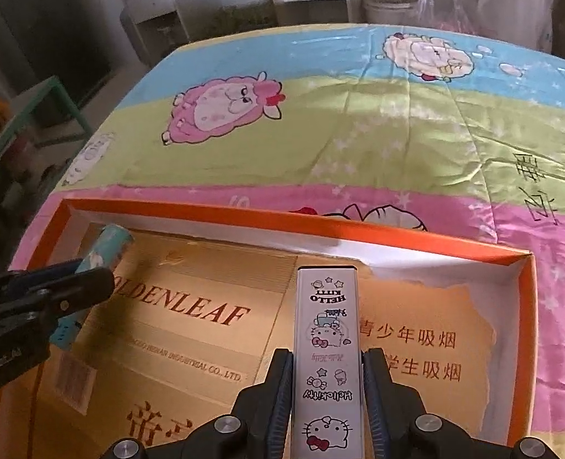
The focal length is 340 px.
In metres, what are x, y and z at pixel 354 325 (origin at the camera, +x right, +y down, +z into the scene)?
(0.026, 0.035, 0.120)

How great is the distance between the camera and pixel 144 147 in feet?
0.95

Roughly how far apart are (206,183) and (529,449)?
23.1 cm

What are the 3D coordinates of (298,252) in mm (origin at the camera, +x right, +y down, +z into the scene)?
(8, 12, 177)

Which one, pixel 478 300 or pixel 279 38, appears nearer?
pixel 478 300

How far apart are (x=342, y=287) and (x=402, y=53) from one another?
26.6 cm

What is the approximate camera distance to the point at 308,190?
0.21 meters

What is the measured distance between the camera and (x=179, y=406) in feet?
0.47

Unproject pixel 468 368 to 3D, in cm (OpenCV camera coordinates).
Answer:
(7.9, 5.9, 12.2)

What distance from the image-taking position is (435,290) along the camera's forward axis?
14.7cm

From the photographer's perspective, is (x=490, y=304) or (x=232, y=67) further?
(x=232, y=67)

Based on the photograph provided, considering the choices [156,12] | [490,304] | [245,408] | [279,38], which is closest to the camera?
[245,408]

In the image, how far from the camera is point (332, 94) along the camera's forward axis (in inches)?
10.28

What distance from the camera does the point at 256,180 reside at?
0.22m

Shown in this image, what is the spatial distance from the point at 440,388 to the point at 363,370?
1.77 inches

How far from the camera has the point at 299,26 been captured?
1.228 ft

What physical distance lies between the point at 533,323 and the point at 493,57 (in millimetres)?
296

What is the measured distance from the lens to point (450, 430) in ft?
0.21

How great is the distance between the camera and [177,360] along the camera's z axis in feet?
0.52

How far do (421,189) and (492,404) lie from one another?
0.415ft

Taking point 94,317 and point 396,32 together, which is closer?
point 94,317

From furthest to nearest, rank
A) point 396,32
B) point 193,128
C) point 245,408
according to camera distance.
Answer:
point 396,32 → point 193,128 → point 245,408

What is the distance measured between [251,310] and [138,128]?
0.25 m
